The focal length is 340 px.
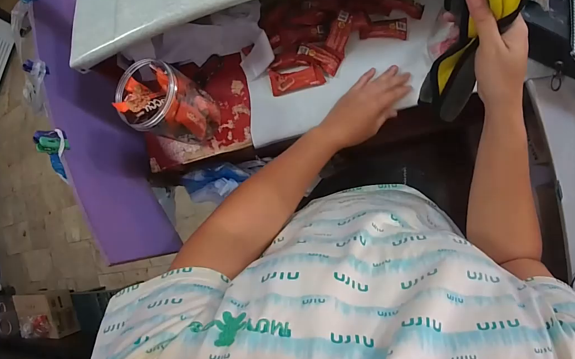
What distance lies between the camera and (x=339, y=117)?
0.486m

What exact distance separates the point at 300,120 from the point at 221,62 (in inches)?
7.18

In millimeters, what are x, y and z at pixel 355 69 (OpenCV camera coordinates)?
(119, -197, 583)

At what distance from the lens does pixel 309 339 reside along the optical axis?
19.4cm

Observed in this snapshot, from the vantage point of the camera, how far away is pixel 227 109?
578 mm

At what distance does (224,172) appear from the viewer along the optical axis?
25.21 inches

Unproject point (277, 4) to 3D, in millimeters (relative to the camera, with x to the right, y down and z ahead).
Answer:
(-24, -306, 549)

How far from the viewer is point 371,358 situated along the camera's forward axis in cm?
19.0

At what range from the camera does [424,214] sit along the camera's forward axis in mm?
384

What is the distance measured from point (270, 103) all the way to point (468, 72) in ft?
1.114

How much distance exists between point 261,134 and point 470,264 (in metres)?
0.403

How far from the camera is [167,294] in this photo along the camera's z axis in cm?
25.9

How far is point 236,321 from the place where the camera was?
0.212 meters

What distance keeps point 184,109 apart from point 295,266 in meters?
0.284

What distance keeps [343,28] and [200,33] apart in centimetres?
25.1

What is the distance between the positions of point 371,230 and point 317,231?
56 millimetres

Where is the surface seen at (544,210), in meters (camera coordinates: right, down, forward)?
(0.768, 0.105, 0.817)

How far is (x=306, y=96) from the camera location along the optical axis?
0.558 metres
